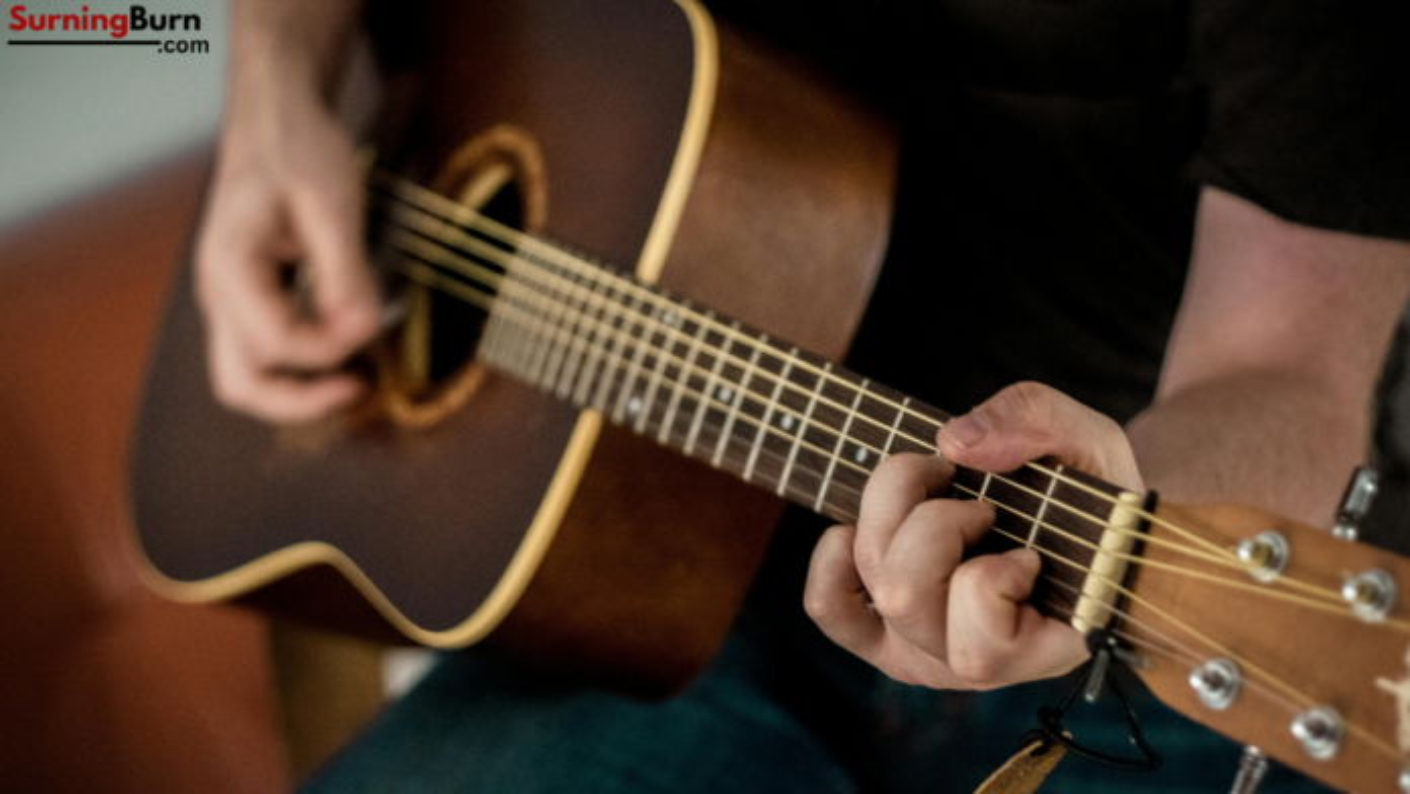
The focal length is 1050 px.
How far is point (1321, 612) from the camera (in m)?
0.366
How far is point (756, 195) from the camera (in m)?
0.646
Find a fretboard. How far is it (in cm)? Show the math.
Position in the image: (740, 398)
Edge pixels: (394, 246), (1092, 543)
Span in the image = √((1092 − 394)² + (543 − 246)²) = 759 px
Physical span ≈ 39.0 cm
Depth = focal length × physical span ÷ span in the image = 1050 × 39.0 ÷ 759 = 54.0 cm
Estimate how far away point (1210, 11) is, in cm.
47.9
